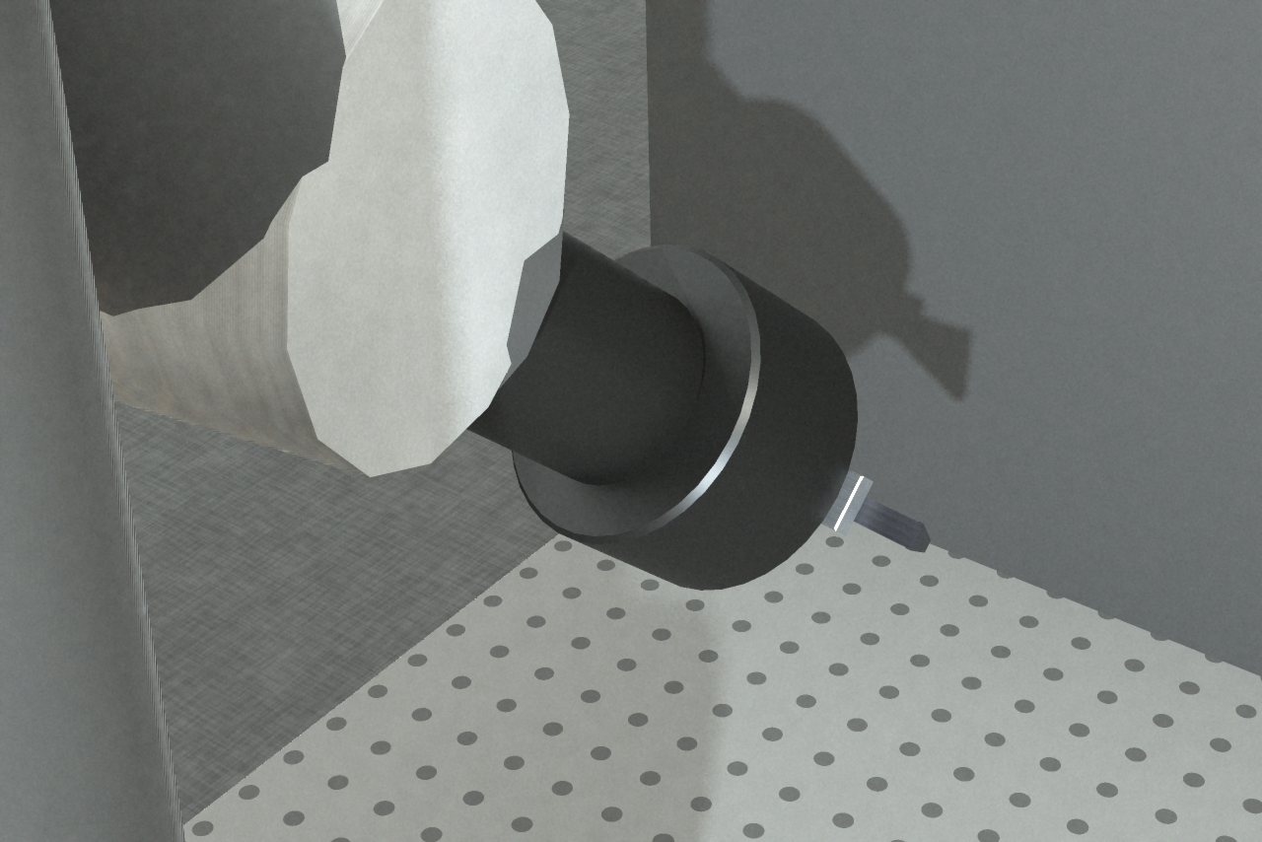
The z-distance from the camera to the point at (1237, 655) is 76.2 cm.
The point at (298, 251) lies at roughly 39.0 cm from the camera.
The distance from the point at (233, 448) to the point at (1102, 105) is 159.5 cm.
Between the point at (233, 448) and the point at (1102, 105), the one lying at greater depth is the point at (233, 448).
The camera is separated from the point at (87, 274) by 24.8 cm.
